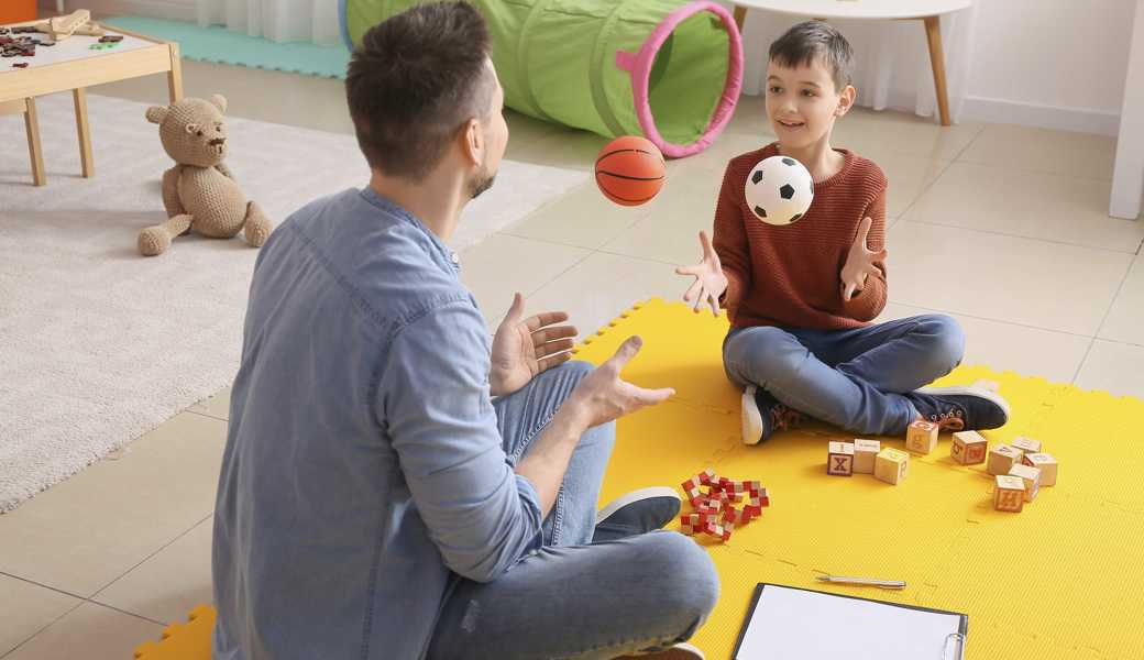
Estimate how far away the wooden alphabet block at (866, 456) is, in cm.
217.2
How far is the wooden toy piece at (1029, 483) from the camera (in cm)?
208.2
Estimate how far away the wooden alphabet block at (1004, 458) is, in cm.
213.5
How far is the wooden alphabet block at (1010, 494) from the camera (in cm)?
204.5
